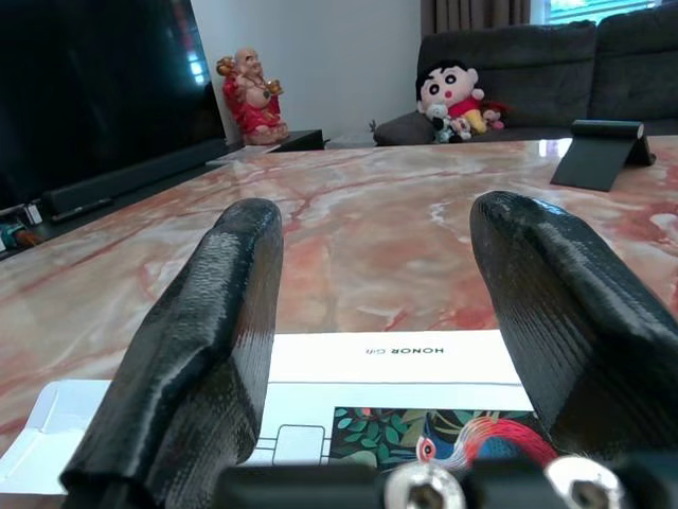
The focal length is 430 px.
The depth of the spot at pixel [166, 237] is 53.2 cm.
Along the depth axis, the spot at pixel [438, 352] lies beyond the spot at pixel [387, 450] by 7.4 cm.
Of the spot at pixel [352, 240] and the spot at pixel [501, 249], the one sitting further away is the spot at pixel [352, 240].
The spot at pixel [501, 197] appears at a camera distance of 9.0 cm.
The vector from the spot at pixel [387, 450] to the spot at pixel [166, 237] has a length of 43.5 cm.
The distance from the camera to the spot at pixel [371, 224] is 46.6 cm.
